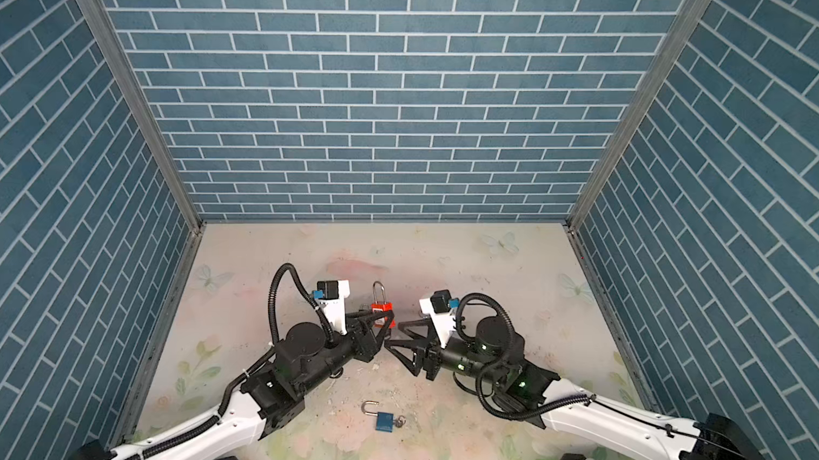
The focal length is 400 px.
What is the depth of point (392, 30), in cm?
84.1
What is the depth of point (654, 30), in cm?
85.0
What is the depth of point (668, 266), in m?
0.883
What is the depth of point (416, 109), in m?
0.982
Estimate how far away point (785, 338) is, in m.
0.636
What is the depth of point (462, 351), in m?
0.672
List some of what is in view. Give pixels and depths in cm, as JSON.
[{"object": "blue padlock", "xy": [384, 421], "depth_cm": 84.2}]
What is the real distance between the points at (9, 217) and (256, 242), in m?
0.620
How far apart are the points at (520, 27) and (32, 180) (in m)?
0.965
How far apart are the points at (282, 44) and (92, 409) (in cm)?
85.7
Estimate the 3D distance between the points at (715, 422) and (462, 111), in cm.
78.5
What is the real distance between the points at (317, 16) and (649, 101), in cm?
79.4
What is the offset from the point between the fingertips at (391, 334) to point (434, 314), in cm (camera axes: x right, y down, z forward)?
6.8, -4.8, -7.5
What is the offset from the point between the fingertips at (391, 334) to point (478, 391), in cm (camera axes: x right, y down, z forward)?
13.3, 7.1, -10.4
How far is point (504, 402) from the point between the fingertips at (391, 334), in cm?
22.7
